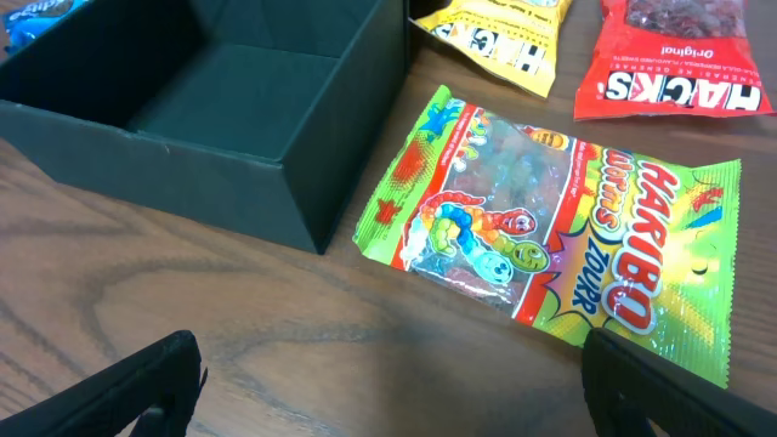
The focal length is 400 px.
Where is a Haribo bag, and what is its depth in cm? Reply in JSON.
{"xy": [576, 231], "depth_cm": 20.3}
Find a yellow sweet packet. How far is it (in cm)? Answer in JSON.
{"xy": [503, 30], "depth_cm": 29.9}
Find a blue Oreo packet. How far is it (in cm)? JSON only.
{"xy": [28, 22], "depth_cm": 35.3}
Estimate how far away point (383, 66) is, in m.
0.26
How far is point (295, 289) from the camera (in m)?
0.22
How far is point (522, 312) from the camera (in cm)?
18.9
